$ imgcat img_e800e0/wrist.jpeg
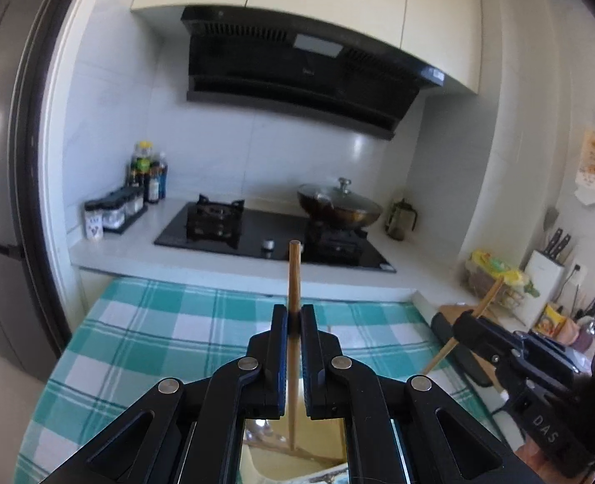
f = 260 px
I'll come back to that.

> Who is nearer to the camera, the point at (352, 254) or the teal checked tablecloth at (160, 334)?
teal checked tablecloth at (160, 334)
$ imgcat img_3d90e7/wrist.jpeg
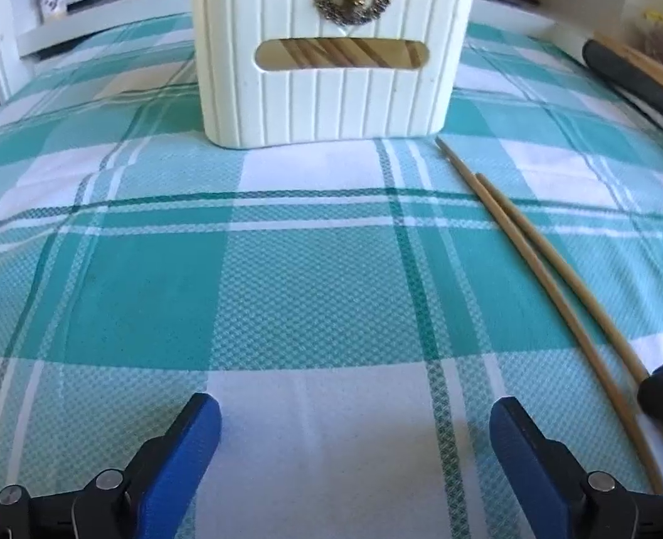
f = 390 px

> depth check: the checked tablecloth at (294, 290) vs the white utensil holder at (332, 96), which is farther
white utensil holder
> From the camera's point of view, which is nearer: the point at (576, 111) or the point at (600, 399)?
point at (600, 399)
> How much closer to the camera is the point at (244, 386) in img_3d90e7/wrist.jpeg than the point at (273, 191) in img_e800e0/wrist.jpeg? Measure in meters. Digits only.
1.014
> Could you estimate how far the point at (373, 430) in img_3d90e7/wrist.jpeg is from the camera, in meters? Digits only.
0.115
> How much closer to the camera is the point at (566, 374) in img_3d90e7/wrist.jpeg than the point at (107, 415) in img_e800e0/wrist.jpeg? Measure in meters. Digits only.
0.114
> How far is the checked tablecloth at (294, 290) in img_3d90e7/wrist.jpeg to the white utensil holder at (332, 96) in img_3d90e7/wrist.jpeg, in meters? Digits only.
0.122
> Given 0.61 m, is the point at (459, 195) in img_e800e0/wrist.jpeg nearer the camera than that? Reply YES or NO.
NO
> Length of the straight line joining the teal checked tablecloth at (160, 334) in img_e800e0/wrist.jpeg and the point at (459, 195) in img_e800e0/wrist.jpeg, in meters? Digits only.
1.056
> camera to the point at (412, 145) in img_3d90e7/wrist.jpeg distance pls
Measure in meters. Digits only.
0.234
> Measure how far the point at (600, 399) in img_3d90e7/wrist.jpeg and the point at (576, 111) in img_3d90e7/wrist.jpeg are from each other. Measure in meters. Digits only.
0.339
